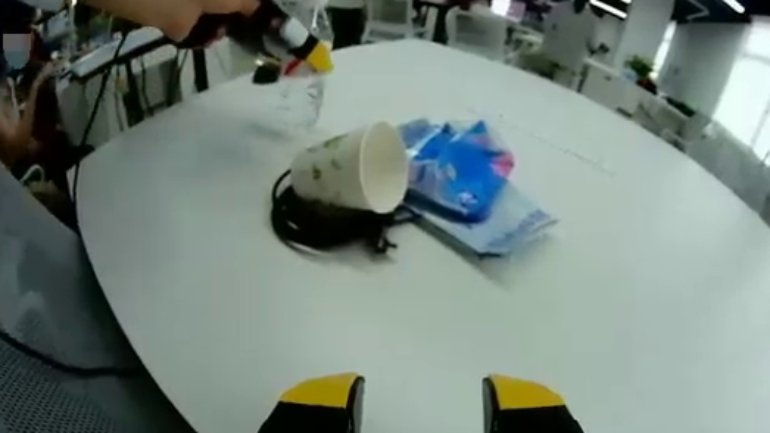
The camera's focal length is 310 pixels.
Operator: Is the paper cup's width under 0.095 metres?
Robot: yep
